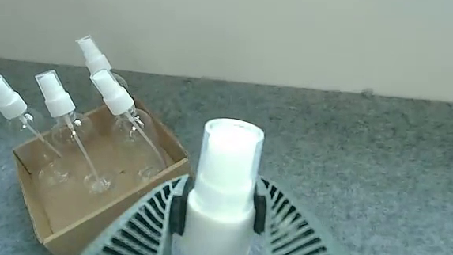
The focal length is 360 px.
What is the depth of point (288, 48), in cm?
45.9
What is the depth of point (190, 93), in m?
0.516
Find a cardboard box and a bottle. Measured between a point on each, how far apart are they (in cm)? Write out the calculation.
Cardboard box: pixel (65, 239), depth ≈ 31.9 cm
Bottle: pixel (134, 131), depth ≈ 34.4 cm
Offset in the image plane ≈ 10.9 cm
Depth offset = 34.4 - 31.9 = 2.5 cm
Straight-line distance = √(offset in the image plane² + depth offset²) = √(10.9² + 2.5²) = 11.2 cm
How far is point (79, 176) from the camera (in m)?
0.416
